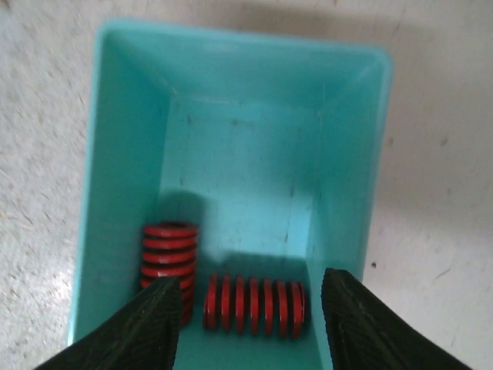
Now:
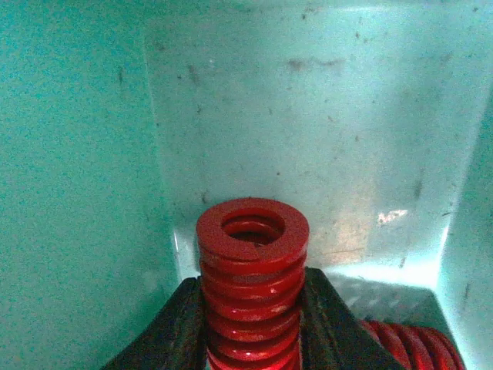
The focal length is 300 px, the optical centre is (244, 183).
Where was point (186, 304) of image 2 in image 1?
on the gripper
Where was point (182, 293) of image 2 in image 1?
on the gripper
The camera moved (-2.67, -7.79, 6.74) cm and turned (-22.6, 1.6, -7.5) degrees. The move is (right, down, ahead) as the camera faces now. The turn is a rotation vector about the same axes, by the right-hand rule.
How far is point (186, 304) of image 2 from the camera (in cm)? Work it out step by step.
Match in image 1: it moves with the camera, so can't triangulate
Depth ≈ 7.1 cm
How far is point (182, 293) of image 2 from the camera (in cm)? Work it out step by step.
Match in image 1: it moves with the camera, so can't triangulate
Depth ≈ 7.5 cm
